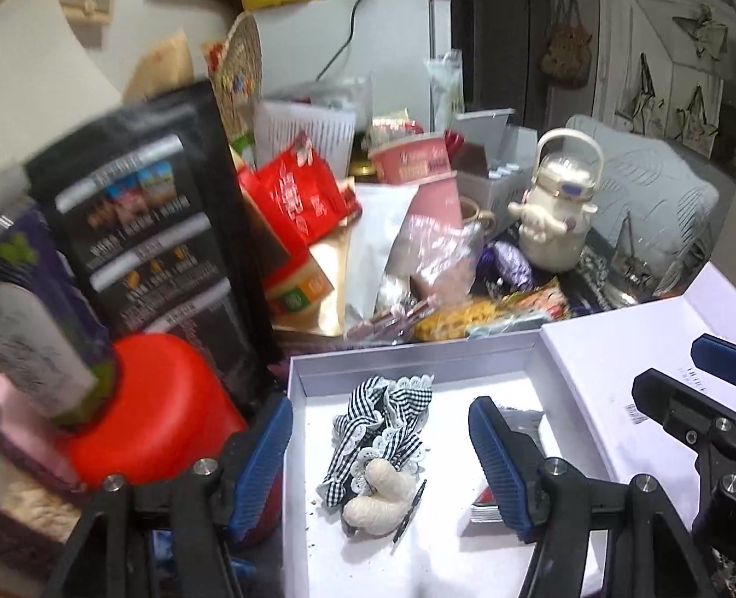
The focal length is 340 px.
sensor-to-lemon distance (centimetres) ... No lemon in this image
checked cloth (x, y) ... 381,423
